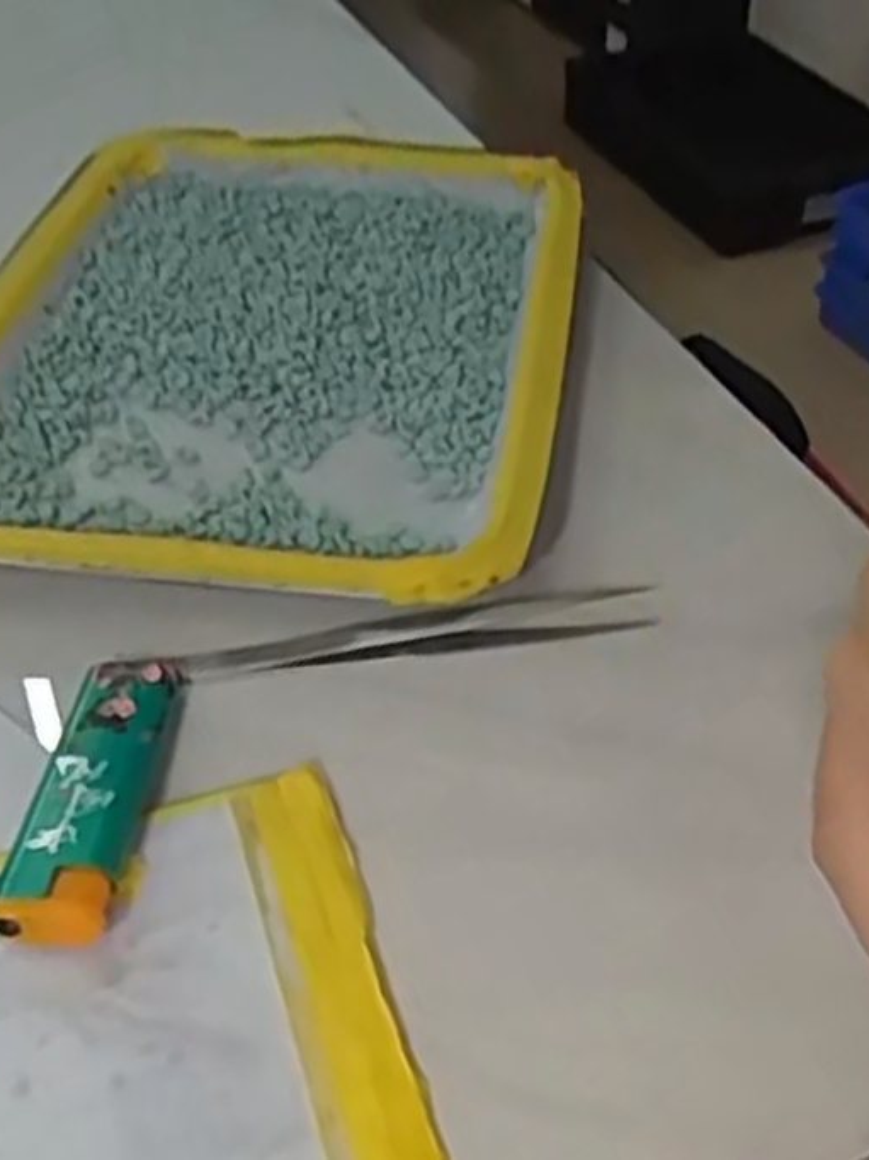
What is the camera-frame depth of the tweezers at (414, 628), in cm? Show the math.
Edges: (177, 670), (650, 618)
Real span across the line of sight ≈ 12.3 cm
Apparent span = sqrt((650 - 177)^2 + (670 - 618)^2) = 476 px
Focal length ≈ 1340 px
Distance = focal length * real span / apparent span = 1340 * 12.3 / 476 = 34.6 cm
